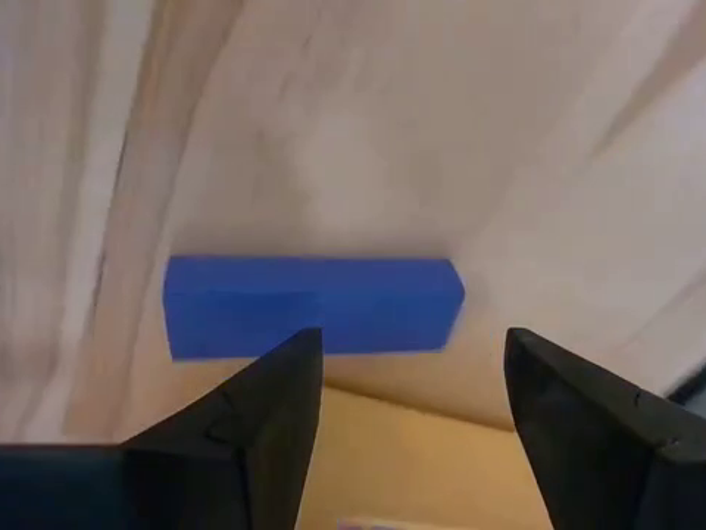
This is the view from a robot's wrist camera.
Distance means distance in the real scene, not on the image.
Input: Straight-line distance, pixel (141, 189) to pixel (686, 119)?
Output: 14.0 centimetres
Input: How far is pixel (665, 74) from where the picture was taken?
Output: 11.4 centimetres
Input: checking depth order, pixel (686, 119) or pixel (447, 471) nearer the camera?
Output: pixel (686, 119)
Input: Distance of pixel (427, 251) from the lens?
Output: 13.9 centimetres
Input: Range to pixel (494, 49)?
Output: 10.4 centimetres
Input: Give the depth of pixel (141, 189) relative to the camera.
Output: 11.4 centimetres
Input: From the camera, how far is pixel (186, 225)?
Output: 12.2 centimetres
